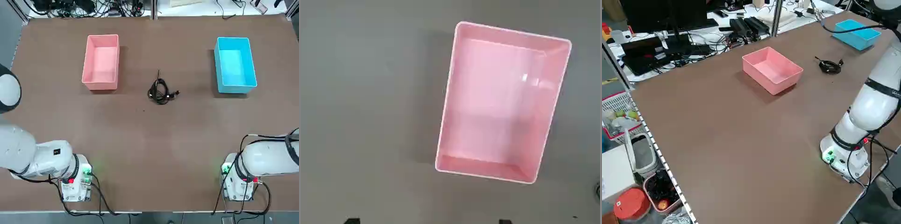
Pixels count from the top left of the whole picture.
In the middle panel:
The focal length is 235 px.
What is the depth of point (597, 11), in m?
0.548
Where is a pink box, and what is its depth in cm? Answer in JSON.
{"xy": [500, 101], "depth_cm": 60.3}
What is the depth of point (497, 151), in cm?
63.7
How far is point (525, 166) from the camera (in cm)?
61.2
